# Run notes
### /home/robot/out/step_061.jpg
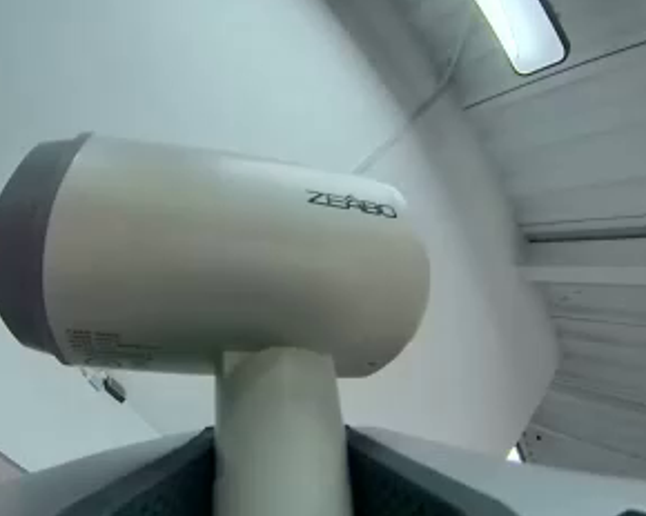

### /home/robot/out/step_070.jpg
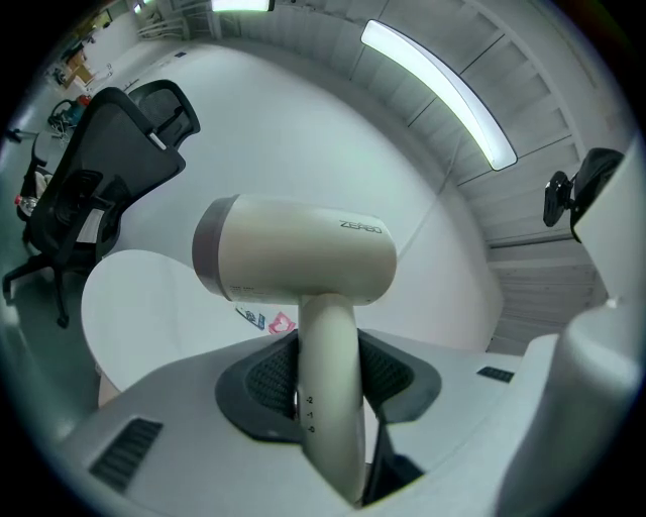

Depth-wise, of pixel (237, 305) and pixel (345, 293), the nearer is pixel (345, 293).
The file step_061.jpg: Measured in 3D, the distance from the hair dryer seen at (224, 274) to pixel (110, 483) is 2.4 in.
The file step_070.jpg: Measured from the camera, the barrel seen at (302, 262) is 3.6 in away.
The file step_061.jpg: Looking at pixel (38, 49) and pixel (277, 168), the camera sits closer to pixel (277, 168).
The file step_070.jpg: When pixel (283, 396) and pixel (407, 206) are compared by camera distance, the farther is pixel (407, 206).
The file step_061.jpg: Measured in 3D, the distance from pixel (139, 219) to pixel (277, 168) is 1.8 in.
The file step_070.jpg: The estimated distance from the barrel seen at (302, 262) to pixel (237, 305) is 24.0 in.
